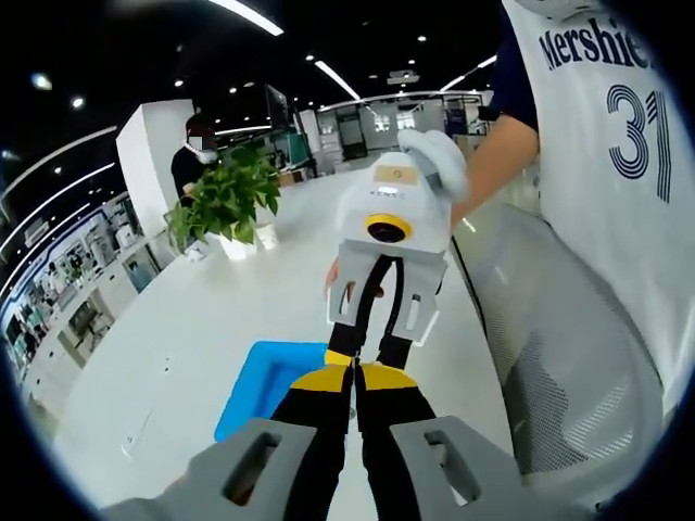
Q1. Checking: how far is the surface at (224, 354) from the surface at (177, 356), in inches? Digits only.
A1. 6

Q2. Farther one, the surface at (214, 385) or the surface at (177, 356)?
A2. surface at (177, 356)

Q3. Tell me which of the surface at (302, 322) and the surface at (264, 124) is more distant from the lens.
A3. surface at (264, 124)

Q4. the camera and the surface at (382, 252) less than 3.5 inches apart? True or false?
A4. False.

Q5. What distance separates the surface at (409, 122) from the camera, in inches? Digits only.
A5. 188

